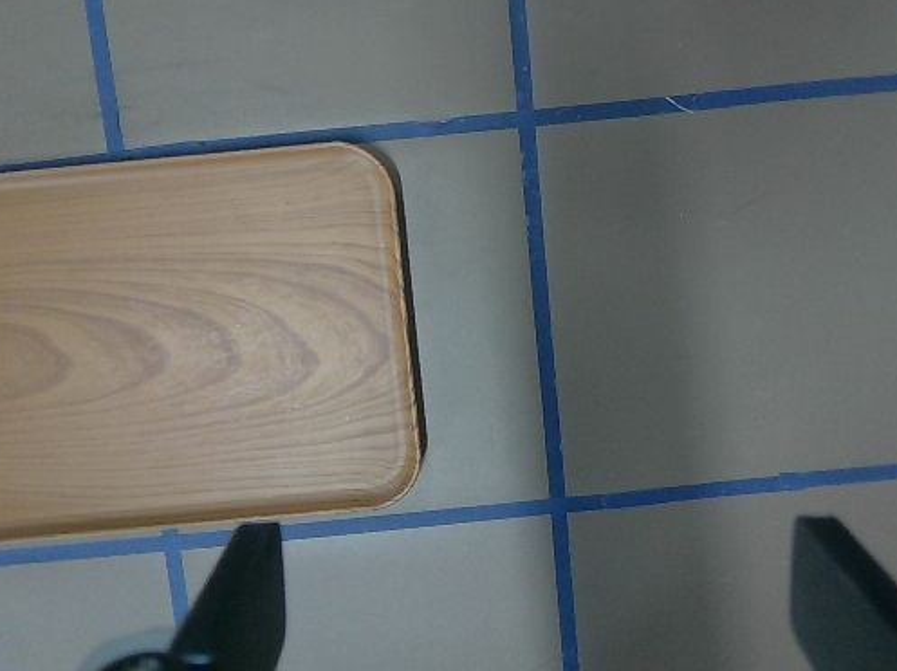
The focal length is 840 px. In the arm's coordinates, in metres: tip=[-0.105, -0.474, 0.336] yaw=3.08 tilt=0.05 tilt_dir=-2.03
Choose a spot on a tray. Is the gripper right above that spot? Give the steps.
Tray: at (147, 341)
Where the gripper would land: (482, 296)
Error right in the image ≈ -0.204 m
Error up in the image ≈ -0.023 m
Image right, in the arm's axes = (cos(yaw), sin(yaw)) = (cos(3.08), sin(3.08)) = (-0.998, 0.062)
Image up, in the arm's axes = (-sin(yaw), cos(yaw)) = (-0.062, -0.998)
Move = error right * image right + error up * image up = -0.204 * (-0.998, 0.062) + (-0.023) * (-0.062, -0.998) = (0.205, 0.010) m
Goal = tip + move = (-0.105, -0.474) + (0.205, 0.010) = (0.100, -0.464) m
Length of the move = sqrt(0.205^2 + 0.010^2) = 0.205 m
Lined up (within 0.02 m)? 0.205 >= 0.02, so no
